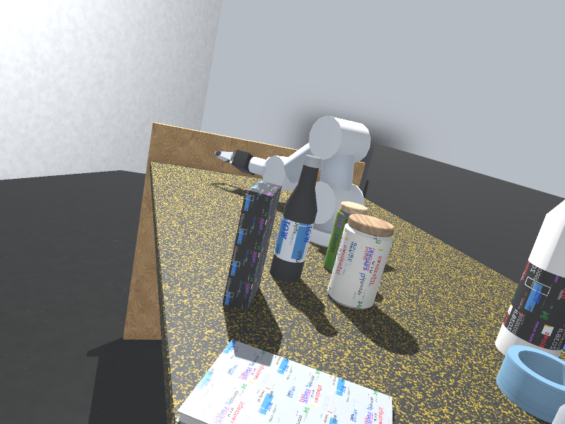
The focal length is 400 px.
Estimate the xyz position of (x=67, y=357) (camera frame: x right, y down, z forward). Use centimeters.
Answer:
(-82.4, 55.9, 154.7)

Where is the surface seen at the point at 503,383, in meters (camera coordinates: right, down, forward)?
(0.302, 0.234, 0.551)

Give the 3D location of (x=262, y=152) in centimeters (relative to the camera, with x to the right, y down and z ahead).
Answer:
(-8.3, -24.3, 166.3)

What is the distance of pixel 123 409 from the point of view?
1370 mm

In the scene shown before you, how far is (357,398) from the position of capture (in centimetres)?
45.1

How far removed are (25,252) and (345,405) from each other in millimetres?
2374

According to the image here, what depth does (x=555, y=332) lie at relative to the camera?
612mm

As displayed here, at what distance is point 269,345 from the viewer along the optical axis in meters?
0.536

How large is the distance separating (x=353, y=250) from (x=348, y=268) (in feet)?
0.110

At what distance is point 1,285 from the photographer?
190.8 centimetres

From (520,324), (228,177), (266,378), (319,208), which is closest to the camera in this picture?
(266,378)

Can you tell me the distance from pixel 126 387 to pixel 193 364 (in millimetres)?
1200

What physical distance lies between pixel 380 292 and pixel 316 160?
0.967 feet

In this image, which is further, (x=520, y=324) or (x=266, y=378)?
(x=520, y=324)

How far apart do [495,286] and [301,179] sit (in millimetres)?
608

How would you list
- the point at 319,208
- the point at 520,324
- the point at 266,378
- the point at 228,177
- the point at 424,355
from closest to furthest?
the point at 266,378 → the point at 424,355 → the point at 520,324 → the point at 319,208 → the point at 228,177

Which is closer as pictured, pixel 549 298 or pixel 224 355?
pixel 224 355

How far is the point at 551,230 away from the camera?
608 mm

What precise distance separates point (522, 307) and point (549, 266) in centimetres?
7.8

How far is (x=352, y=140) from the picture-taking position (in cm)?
96.7

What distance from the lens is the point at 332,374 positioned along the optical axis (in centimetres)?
50.5

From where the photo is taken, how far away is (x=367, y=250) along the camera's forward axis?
66.3cm

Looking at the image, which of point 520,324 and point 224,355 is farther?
point 520,324
